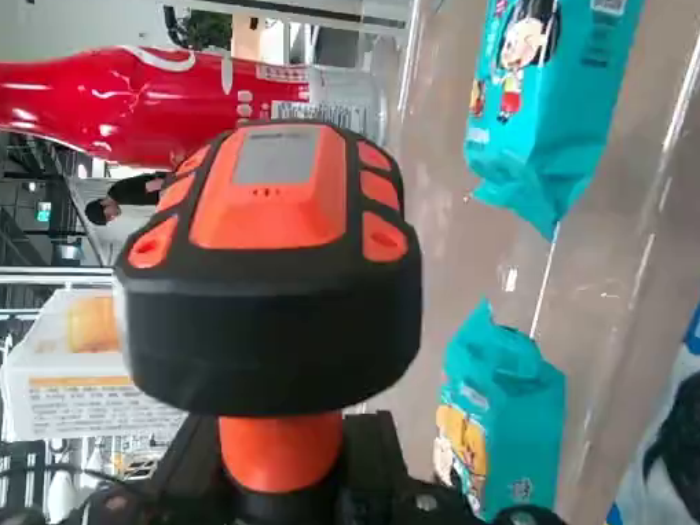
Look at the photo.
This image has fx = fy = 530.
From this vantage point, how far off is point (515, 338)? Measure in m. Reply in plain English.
Measured from the camera, point (515, 338) is 0.202 meters away.

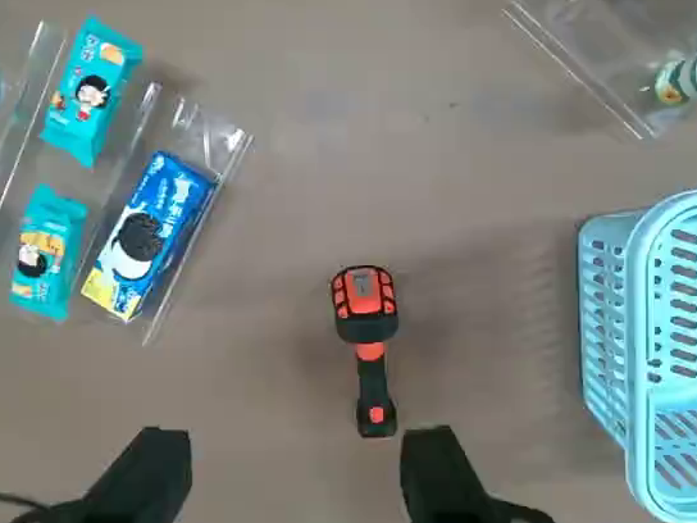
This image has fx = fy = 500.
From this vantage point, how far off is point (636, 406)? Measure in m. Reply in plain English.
Measured from the camera, point (636, 406) is 0.464 meters away.

